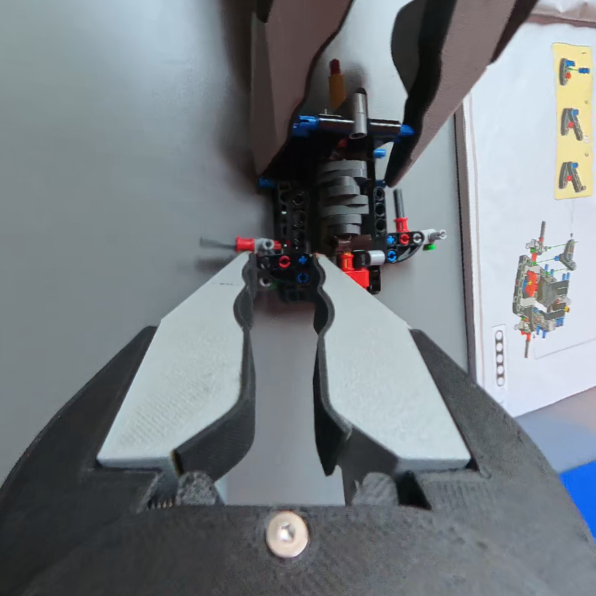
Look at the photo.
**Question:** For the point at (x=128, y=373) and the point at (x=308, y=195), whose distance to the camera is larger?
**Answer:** point at (x=308, y=195)

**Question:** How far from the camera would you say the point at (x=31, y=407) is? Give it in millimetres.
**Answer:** 145

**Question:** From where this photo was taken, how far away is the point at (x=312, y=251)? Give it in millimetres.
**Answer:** 175

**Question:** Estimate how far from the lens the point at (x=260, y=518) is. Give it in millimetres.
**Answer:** 52

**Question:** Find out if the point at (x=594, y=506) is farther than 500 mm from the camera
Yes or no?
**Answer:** No.

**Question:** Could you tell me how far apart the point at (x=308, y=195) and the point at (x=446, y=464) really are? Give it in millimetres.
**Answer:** 136

